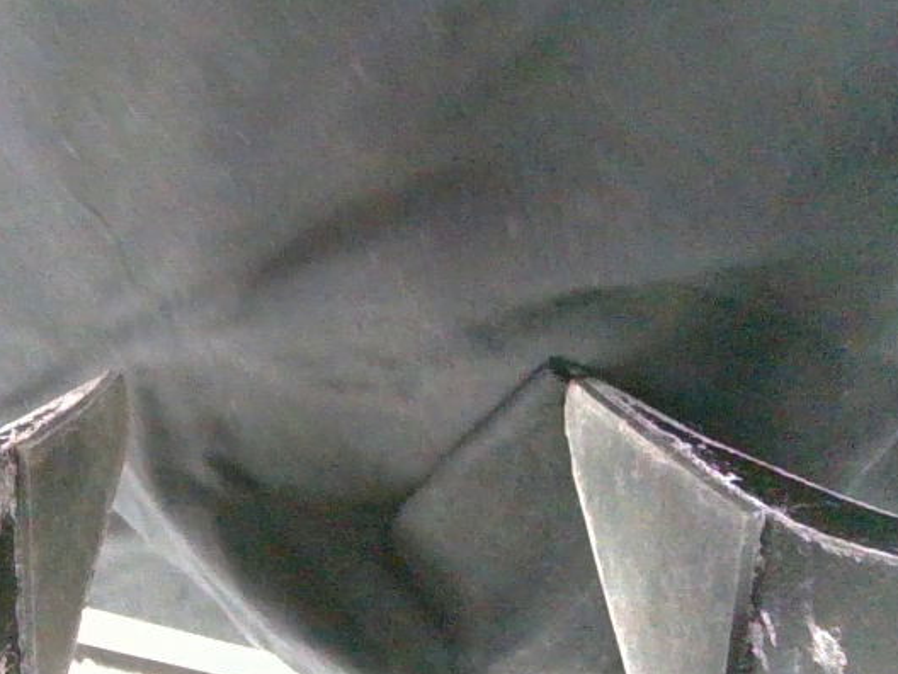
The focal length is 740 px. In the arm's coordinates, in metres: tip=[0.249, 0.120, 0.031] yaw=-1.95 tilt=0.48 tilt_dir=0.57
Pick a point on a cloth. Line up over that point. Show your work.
Cloth: pixel (359, 131)
Going straight down, the gripper lands at: (371, 353)
Error right in the image: about -0.003 m
Error up in the image: about 0.050 m
Image right, in the arm's axes = (cos(yaw), sin(yaw)) = (cos(-1.95), sin(-1.95)) = (-0.370, -0.929)
Image up, in the arm's axes = (-sin(yaw), cos(yaw)) = (0.929, -0.370)
Move = error right * image right + error up * image up = -0.003 * (-0.370, -0.929) + 0.050 * (0.929, -0.370) = (0.048, -0.016) m
Goal = tip + move = (0.249, 0.120) + (0.048, -0.016) = (0.297, 0.104) m
Distance to move = sqrt(0.048^2 + (-0.016)^2) = 0.051 m
Already lined up (within 0.02 m)? 0.051 >= 0.02, so no
